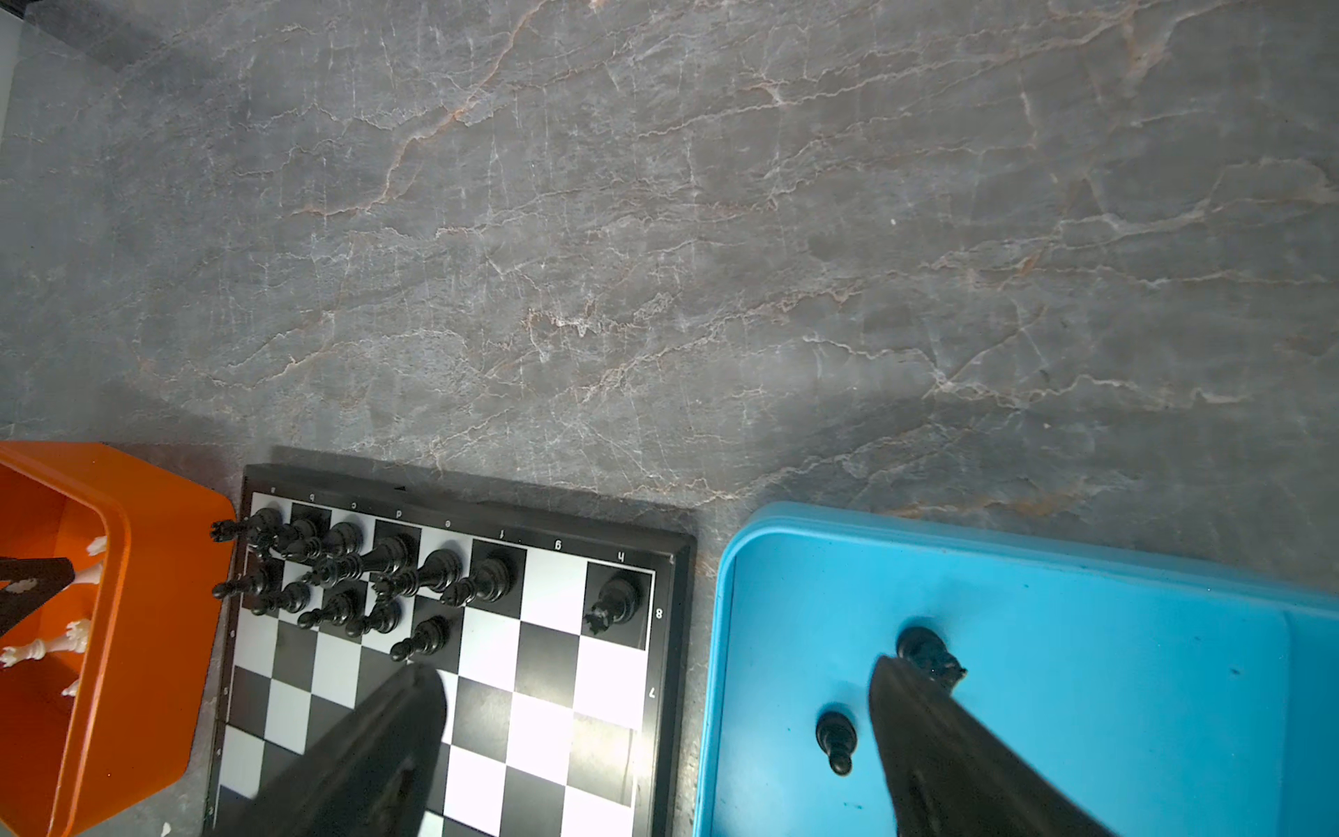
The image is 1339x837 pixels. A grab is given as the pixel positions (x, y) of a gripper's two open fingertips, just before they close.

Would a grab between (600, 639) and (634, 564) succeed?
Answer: Yes

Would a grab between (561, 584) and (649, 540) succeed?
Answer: No

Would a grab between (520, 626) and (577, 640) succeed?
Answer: No

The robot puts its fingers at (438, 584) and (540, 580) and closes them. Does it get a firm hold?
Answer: No

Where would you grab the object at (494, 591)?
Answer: [[478, 525], [502, 640]]

